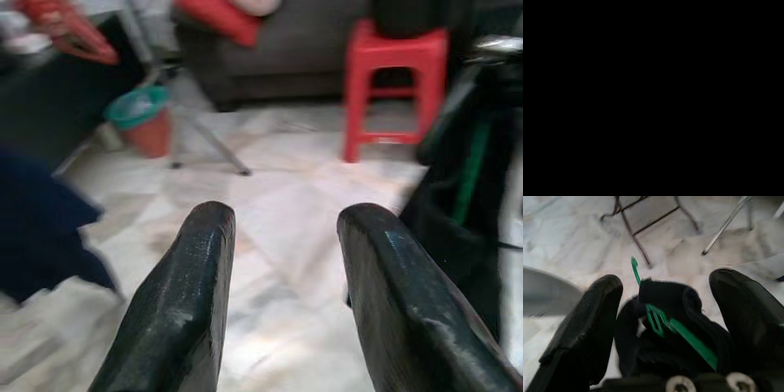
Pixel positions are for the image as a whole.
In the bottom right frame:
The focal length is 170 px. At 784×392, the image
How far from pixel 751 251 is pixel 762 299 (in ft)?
3.705

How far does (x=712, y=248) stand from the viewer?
3.424 feet

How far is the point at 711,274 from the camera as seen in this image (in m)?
0.100

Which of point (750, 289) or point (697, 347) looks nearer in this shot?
point (750, 289)

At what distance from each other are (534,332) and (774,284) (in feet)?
4.494

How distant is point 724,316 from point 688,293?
36mm

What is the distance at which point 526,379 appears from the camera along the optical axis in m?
0.838

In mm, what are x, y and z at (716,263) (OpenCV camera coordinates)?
(371, -177, 989)

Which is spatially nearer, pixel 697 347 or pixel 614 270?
pixel 697 347

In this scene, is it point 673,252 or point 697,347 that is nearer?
point 697,347

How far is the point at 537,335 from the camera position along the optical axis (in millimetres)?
920

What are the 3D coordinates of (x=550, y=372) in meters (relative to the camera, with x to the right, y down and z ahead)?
(-0.036, 0.028, 0.057)

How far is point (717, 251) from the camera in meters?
1.031

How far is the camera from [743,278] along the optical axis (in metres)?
0.077

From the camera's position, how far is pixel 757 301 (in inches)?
2.49

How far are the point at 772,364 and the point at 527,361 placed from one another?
1128 millimetres

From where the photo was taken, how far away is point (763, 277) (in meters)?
0.930
